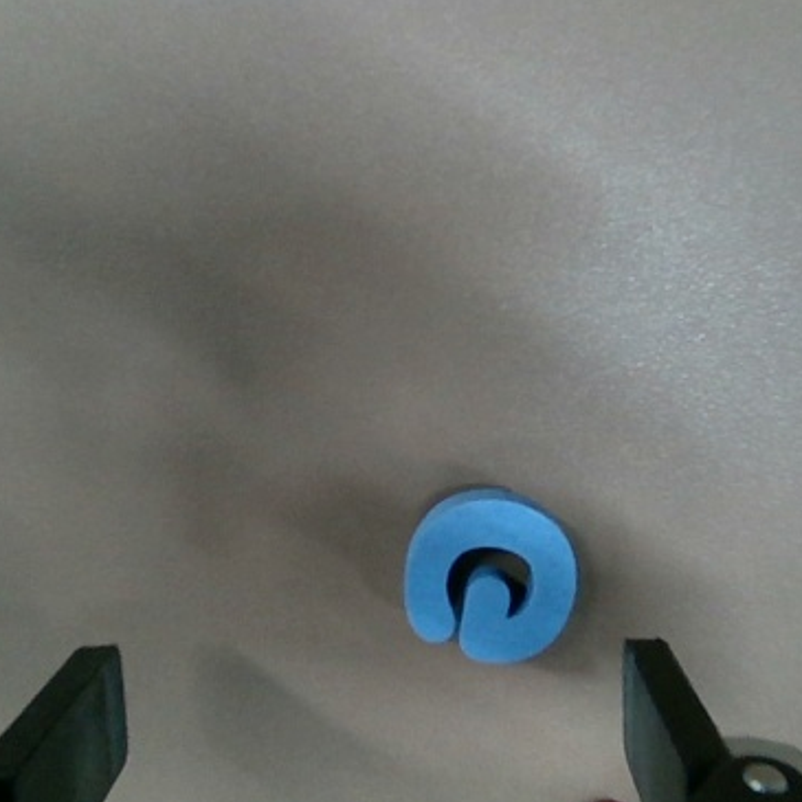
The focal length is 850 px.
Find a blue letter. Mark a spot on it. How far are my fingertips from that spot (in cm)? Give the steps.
Where the fingertips would meet: at (374, 655), depth ≈ 16.4 cm
Blue letter: at (486, 578), depth ≈ 15.4 cm
Ahead = object depth - fingertip depth = 15.4 - 16.4 = -1.0 cm
Right of the fingertips ≈ 2.1 cm
Down from the fingertips ≈ -1.7 cm
Distance = √(ahead² + right² + down²) = √((-1.0)² + 2.1² + (-1.7)²) = 2.9 cm
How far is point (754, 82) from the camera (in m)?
0.149
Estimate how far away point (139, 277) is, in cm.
15.5
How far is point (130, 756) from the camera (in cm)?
16.7
